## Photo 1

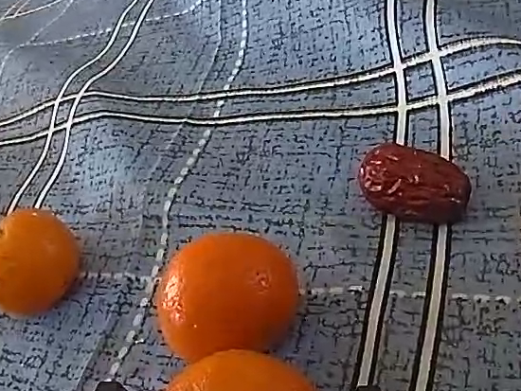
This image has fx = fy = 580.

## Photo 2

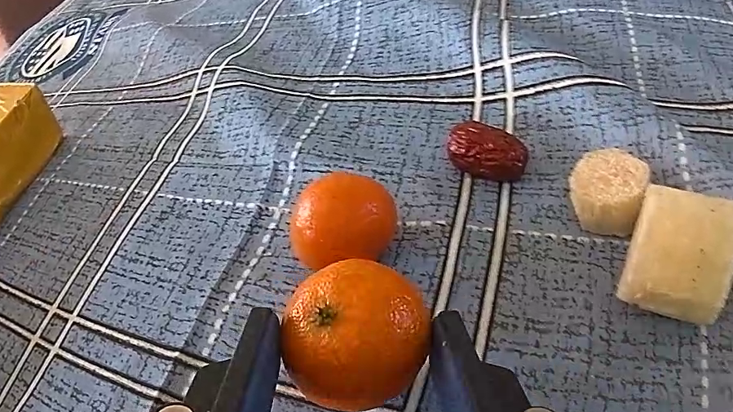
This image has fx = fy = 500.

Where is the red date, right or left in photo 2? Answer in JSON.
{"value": "right"}
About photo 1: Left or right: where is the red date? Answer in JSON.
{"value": "right"}
